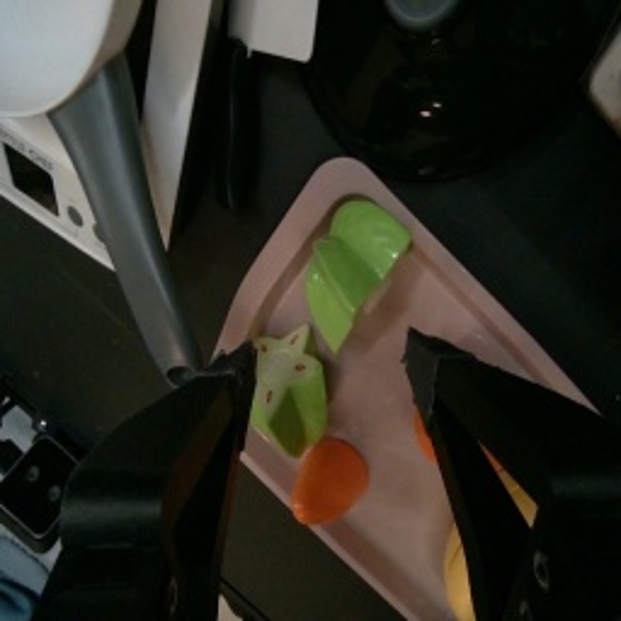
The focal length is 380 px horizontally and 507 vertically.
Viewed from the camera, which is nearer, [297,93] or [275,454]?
[297,93]

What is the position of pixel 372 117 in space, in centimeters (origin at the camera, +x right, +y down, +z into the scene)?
(2.3, -5.6, 14.9)

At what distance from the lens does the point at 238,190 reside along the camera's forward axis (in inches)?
6.71

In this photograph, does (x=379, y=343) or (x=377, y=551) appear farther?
(x=377, y=551)

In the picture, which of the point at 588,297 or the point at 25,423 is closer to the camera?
the point at 588,297

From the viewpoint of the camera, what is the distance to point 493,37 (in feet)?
0.411

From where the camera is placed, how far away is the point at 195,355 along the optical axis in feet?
0.457

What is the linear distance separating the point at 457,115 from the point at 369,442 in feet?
0.444

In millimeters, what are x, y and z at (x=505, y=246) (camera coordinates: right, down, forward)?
(81, -20, 159)

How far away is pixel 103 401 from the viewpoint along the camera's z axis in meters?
0.268

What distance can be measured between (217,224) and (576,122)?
0.515ft

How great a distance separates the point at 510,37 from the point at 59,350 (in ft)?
0.964

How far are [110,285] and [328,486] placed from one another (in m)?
0.158

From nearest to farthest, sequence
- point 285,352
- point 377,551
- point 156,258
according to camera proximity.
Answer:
point 156,258
point 285,352
point 377,551

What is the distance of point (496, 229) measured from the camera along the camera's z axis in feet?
0.517

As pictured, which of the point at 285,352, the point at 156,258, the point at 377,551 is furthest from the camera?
the point at 377,551

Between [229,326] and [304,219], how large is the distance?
62 mm

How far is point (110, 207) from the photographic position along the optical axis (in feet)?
0.435

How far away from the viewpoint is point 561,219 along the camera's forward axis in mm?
150

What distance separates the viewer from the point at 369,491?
22.8 centimetres

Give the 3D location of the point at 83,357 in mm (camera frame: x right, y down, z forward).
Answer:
(-157, 25, 260)

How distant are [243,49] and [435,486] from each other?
0.192m

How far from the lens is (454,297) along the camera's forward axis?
0.172 meters
